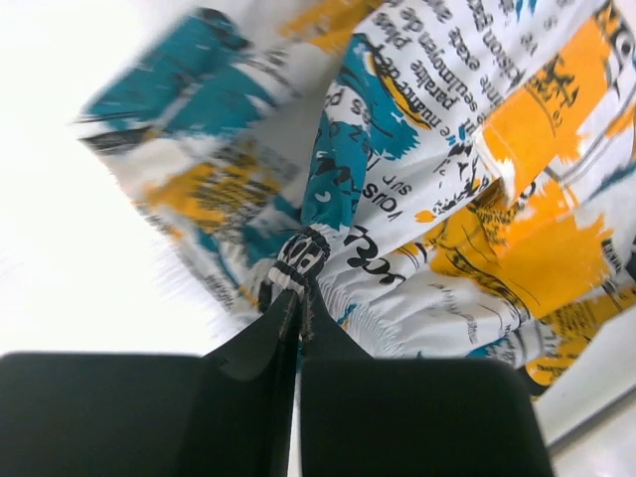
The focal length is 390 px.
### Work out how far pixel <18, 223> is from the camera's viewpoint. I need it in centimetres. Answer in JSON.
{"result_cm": 17.9}

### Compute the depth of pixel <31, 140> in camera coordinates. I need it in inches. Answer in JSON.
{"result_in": 6.6}

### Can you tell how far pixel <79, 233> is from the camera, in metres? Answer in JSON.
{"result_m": 0.187}

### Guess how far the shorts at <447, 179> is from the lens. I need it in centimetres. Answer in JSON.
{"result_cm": 19.1}

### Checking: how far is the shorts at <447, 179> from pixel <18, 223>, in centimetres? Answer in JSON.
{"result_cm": 20.2}

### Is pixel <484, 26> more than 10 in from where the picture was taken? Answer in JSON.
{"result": false}

